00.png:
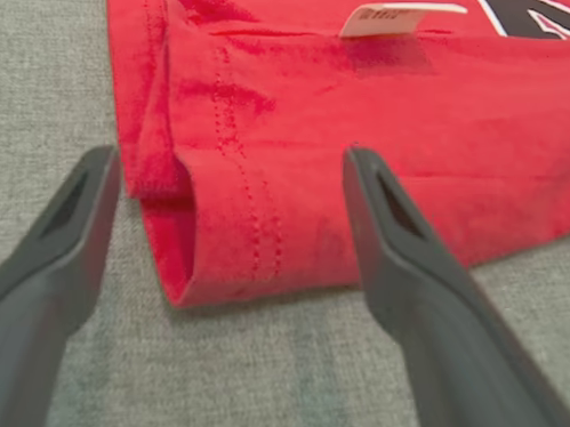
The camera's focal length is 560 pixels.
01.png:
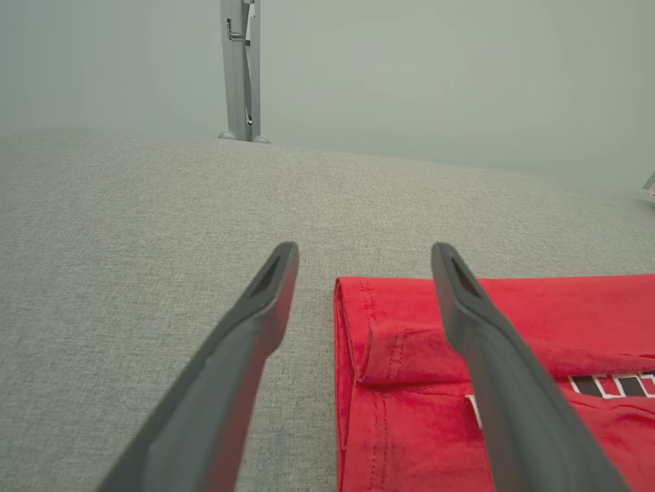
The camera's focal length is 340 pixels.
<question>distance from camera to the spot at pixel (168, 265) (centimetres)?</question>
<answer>Roughly 22.2 cm.</answer>
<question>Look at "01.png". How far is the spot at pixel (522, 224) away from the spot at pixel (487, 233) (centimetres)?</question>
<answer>Somewhere around 5.0 cm.</answer>
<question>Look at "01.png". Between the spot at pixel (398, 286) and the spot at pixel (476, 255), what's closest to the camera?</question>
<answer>The spot at pixel (398, 286) is closer to the camera.</answer>
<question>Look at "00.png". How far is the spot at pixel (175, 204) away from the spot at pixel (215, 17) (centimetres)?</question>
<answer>About 6.4 cm apart.</answer>
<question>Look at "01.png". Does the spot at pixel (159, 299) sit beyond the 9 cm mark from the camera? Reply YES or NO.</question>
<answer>YES</answer>
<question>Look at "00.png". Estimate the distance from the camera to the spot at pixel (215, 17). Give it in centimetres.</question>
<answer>About 15.7 cm from the camera.</answer>
